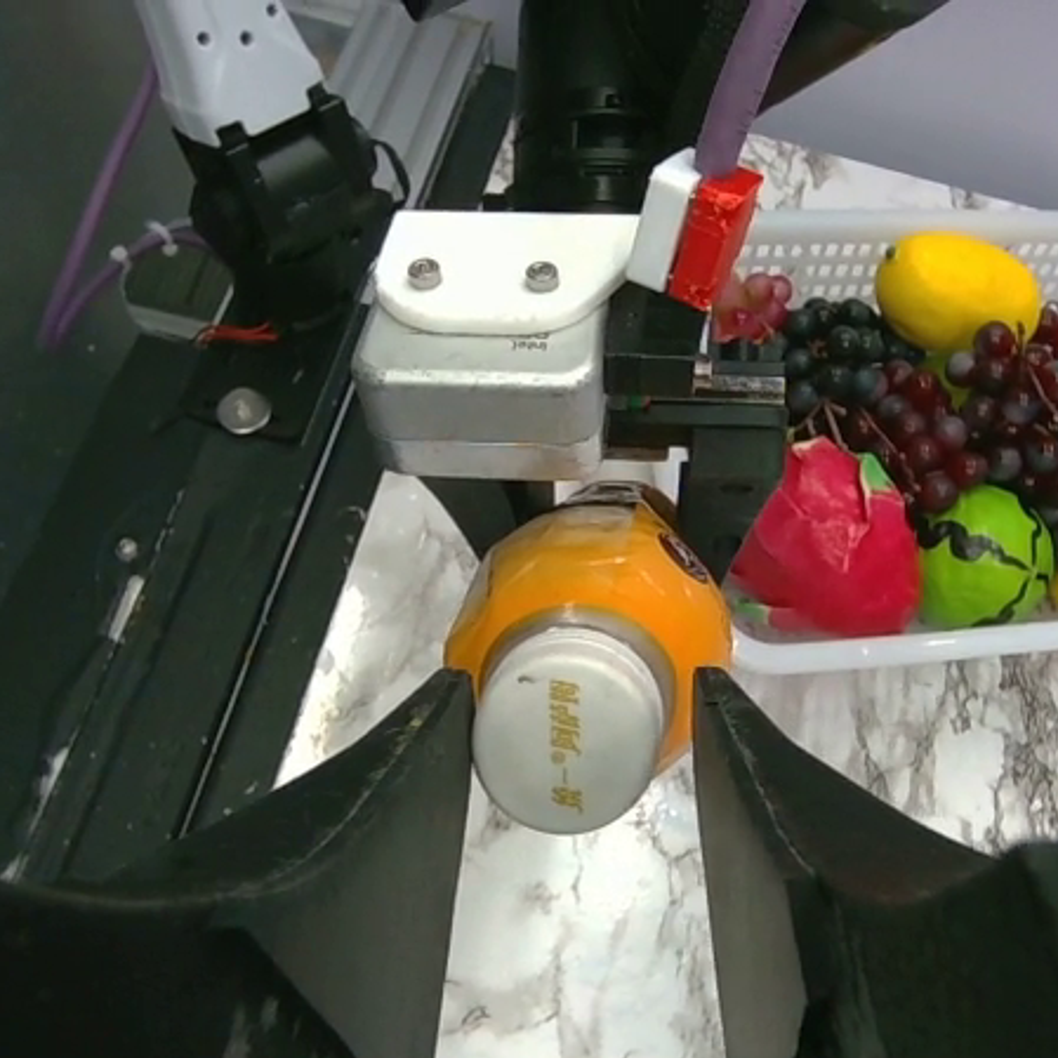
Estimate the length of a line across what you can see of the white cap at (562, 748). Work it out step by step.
True size: about 3.5 cm
Endpoints: (541, 830), (594, 630)
Size in pixels = sqrt((594 - 541)^2 + (830 - 630)^2) = 207 px
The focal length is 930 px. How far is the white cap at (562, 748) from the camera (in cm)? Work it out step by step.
Depth = focal length * true size / size in pixels = 930 * 3.5 / 207 = 15.7 cm
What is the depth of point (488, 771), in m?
0.153
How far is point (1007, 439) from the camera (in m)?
0.496
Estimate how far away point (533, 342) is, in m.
0.152
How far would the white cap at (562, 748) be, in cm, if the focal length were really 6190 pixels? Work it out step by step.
Depth = focal length * true size / size in pixels = 6190 * 3.5 / 207 = 104.7 cm
